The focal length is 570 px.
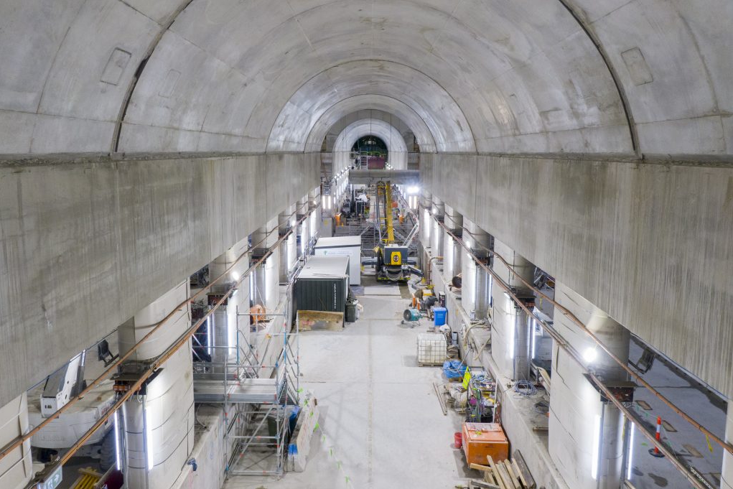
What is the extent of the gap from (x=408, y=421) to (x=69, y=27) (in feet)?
37.2

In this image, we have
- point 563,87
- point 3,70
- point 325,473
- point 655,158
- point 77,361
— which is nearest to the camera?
point 3,70

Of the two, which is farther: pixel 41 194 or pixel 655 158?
pixel 655 158

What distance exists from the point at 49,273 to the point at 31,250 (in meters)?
0.28

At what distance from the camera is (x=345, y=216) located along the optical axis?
44.4 metres

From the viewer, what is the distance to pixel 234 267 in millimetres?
12904

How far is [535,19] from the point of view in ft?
20.1

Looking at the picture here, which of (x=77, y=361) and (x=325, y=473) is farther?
(x=325, y=473)

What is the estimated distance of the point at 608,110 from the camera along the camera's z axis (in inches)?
240

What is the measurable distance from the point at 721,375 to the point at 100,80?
5.60 meters

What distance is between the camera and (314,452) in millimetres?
12085

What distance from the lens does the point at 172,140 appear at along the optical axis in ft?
23.9

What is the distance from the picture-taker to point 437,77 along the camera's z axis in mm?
12360

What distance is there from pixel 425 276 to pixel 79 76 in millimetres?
23770

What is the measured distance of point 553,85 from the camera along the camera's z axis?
23.5 ft

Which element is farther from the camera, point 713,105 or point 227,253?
point 227,253

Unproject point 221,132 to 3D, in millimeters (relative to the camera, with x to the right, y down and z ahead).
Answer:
(-2360, -1822, 9233)

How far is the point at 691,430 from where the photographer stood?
12.2m

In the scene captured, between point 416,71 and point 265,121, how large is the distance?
3752 millimetres

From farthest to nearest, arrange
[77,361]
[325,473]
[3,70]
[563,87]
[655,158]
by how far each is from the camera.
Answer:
[325,473], [77,361], [563,87], [655,158], [3,70]

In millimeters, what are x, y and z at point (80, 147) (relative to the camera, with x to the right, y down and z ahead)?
(-2581, -873, 5112)

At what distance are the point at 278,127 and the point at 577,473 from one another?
1021 centimetres

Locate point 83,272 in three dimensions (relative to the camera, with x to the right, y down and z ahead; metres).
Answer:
(-2.40, 0.24, 4.81)
